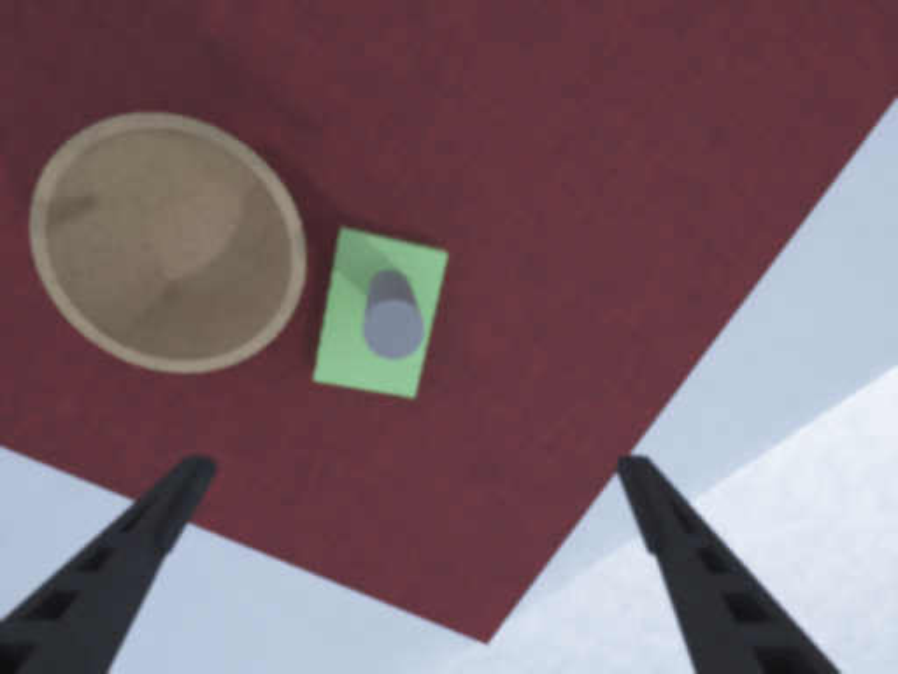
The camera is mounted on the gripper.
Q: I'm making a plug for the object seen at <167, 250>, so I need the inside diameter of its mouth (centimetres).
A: 8
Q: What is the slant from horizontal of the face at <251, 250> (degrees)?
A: 0
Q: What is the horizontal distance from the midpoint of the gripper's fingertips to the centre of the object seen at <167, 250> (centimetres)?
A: 9
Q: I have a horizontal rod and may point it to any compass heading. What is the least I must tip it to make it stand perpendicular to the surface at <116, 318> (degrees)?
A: 14
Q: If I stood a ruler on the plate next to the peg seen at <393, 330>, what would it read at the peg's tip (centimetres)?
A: 7
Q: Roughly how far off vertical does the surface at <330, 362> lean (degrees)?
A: 90
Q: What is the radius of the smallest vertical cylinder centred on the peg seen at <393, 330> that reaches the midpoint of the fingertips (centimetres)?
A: 2
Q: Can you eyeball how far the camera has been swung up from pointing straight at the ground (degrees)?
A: 17
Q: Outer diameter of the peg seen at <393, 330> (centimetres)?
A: 2
